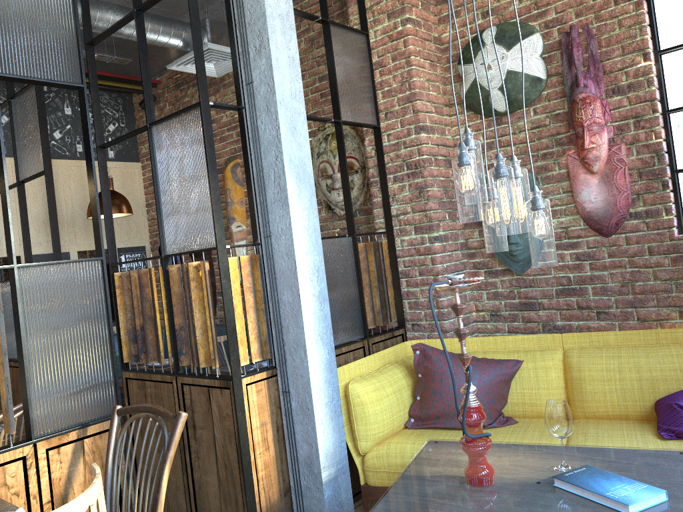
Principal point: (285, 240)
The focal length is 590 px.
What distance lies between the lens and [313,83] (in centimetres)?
450

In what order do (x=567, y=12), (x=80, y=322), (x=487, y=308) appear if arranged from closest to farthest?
(x=80, y=322)
(x=567, y=12)
(x=487, y=308)

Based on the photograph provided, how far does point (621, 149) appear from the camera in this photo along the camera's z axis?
3.04 meters

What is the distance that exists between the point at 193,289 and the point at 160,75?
12.1ft

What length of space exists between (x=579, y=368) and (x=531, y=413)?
1.09ft

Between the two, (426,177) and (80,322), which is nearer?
(80,322)

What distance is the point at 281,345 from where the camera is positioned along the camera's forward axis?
2767mm

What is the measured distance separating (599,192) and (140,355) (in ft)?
8.49

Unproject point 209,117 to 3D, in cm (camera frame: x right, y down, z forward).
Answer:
(-35, -56, 268)

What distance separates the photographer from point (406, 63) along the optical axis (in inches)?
139

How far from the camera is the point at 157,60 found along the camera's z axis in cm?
549

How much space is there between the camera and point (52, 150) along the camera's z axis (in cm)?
552

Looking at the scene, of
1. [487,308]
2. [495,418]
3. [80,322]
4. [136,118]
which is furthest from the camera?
[136,118]

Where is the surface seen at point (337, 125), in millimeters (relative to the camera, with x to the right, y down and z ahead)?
(297, -672, 3408)

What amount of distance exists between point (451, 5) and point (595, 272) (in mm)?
1898

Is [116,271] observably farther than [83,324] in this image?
Yes

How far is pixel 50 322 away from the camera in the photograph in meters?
2.07

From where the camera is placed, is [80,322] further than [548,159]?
No

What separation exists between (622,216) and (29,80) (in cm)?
289

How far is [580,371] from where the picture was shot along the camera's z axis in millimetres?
2928

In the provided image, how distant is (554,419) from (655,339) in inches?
52.2

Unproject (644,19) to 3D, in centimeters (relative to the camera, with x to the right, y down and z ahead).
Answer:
(182, -112, 298)

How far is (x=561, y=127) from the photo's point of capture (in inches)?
129
